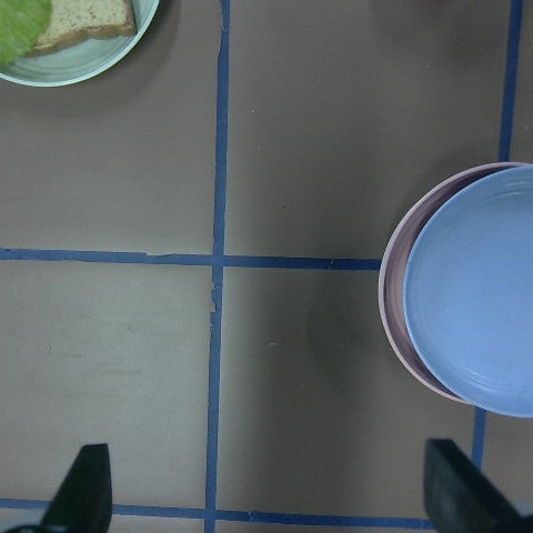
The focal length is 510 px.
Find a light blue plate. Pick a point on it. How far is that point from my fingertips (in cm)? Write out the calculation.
Where the fingertips would meet: pixel (263, 453), depth ~ 16.0 cm
Light blue plate: pixel (491, 278), depth ~ 44.1 cm
Ahead = object depth - fingertip depth = 44.1 - 16.0 = 28.1 cm
Right of the fingertips ~ 21.7 cm
Down from the fingertips ~ -4.9 cm
Distance = sqrt(ahead**2 + right**2 + down**2) = sqrt(28.1**2 + 21.7**2 + (-4.9)**2) = 35.8 cm
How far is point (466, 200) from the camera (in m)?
0.418
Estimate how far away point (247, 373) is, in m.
0.470
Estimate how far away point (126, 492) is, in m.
0.488
